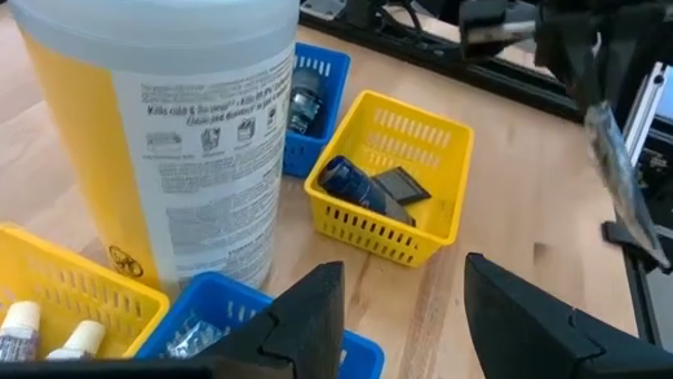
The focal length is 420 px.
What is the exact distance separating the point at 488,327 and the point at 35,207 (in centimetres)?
34.2

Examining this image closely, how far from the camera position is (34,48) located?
0.500 feet

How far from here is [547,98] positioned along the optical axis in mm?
538

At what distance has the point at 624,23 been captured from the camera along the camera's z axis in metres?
0.262

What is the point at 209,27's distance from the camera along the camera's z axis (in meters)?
0.140

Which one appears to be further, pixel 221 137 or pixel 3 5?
pixel 3 5

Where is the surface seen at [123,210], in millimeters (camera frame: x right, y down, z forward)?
(-98, 10, 197)

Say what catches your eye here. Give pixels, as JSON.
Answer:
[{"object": "wrap", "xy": [619, 181]}]

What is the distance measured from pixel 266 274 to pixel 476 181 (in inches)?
9.53

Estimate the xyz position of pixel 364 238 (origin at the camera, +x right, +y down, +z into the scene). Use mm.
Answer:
(22, 38, 321)

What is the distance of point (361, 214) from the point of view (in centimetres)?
29.2

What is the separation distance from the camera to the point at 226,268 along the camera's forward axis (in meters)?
0.243

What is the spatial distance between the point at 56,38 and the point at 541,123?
1.729 ft

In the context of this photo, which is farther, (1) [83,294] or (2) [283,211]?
(2) [283,211]

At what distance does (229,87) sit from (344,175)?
14.7cm

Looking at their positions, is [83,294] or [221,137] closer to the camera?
[221,137]

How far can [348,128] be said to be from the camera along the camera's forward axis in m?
0.365

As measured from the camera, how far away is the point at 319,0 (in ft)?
1.968
